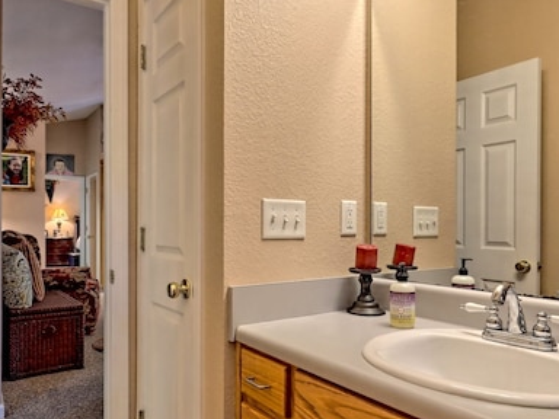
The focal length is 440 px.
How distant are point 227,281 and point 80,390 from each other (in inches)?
89.5

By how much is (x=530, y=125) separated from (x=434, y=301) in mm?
560

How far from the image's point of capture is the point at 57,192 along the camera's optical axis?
8481mm

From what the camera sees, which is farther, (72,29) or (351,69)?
(72,29)

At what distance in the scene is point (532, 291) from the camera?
1.19 meters

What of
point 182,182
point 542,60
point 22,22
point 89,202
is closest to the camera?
point 542,60

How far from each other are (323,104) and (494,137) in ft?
1.76

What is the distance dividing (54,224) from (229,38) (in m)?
8.35

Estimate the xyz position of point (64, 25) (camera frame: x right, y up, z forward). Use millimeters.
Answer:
(-1767, 1505, 3614)

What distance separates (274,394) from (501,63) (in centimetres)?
113

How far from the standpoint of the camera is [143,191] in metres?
1.83

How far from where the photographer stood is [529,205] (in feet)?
4.05

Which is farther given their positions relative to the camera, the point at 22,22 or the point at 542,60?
the point at 22,22

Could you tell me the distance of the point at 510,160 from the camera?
1.29 meters

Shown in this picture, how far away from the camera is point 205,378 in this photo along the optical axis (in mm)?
1321

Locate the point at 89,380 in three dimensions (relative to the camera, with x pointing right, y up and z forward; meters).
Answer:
(-1.39, -1.25, 3.11)

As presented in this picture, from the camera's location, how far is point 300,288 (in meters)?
1.39

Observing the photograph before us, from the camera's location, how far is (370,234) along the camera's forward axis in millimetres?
1607

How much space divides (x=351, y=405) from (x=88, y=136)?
8440 mm

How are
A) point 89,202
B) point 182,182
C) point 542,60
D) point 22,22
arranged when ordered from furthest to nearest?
point 89,202 > point 22,22 > point 182,182 > point 542,60

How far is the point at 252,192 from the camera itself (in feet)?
4.37

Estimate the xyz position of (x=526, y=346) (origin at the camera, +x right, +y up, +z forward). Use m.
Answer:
(0.56, -0.31, 1.02)

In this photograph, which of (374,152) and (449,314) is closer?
(449,314)
